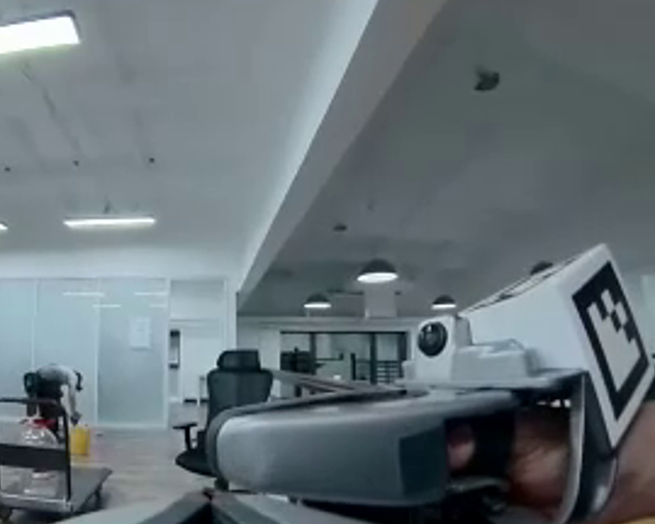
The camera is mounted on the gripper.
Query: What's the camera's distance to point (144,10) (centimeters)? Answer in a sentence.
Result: The z-distance from the camera to point (144,10) is 244.7 cm.
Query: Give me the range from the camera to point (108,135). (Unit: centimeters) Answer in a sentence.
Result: From the viewpoint of this photo, point (108,135) is 376.0 cm away.
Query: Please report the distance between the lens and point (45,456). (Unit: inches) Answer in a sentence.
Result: The depth of point (45,456) is 59.5 in.
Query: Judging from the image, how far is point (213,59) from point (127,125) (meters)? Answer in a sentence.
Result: The Euclidean distance from point (213,59) to point (127,125) measures 1.368 m.
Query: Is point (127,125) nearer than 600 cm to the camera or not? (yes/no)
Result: Yes
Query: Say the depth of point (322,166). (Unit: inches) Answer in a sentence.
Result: Point (322,166) sits 85.7 in from the camera.
